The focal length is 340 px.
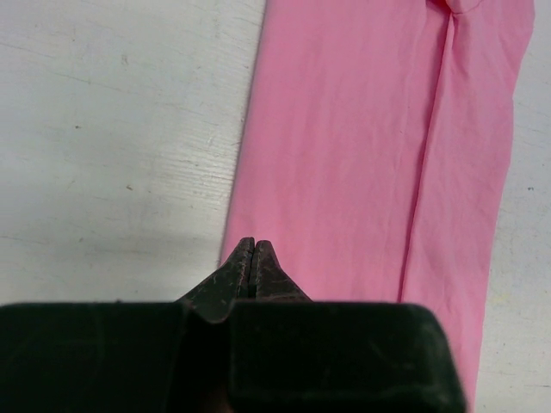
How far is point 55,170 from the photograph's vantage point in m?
0.204

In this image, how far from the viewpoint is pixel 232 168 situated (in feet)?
0.769

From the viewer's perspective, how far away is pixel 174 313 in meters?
0.039

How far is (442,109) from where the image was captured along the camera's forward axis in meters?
0.268

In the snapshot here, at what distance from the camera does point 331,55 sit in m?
0.250

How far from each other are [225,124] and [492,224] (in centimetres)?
24.5

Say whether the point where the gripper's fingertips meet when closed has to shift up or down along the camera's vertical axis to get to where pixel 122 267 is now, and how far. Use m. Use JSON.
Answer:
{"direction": "down", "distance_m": 0.020}

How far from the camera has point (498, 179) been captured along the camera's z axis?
0.293 m

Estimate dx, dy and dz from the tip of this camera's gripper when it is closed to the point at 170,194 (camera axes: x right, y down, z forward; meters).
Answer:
(-0.060, -0.027, 0.074)

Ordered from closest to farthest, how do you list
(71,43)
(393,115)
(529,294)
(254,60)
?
(71,43) → (254,60) → (393,115) → (529,294)

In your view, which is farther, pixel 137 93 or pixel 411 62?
pixel 411 62

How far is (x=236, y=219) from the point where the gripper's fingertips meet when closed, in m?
0.087

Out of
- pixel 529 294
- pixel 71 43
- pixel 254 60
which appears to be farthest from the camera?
pixel 529 294

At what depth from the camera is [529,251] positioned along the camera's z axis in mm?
317

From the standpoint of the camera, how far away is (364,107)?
0.838 ft

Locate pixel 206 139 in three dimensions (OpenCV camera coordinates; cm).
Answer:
(-4.2, -4.7, 22.9)

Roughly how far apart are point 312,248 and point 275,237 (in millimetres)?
31

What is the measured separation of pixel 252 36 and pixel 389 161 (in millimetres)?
137

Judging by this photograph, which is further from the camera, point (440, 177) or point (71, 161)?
point (440, 177)

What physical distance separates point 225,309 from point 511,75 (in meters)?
0.354

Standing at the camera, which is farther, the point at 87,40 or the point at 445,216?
the point at 445,216

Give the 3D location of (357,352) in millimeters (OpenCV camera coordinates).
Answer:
(8, 13, 32)

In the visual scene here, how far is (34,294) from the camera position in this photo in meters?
0.202

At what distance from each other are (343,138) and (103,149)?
0.165m

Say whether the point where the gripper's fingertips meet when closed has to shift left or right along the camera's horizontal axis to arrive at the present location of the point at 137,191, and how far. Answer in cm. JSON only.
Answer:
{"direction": "left", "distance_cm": 8.0}

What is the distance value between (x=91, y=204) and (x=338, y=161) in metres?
0.171

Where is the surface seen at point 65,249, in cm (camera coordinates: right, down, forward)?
(-12.5, 2.4, 20.6)
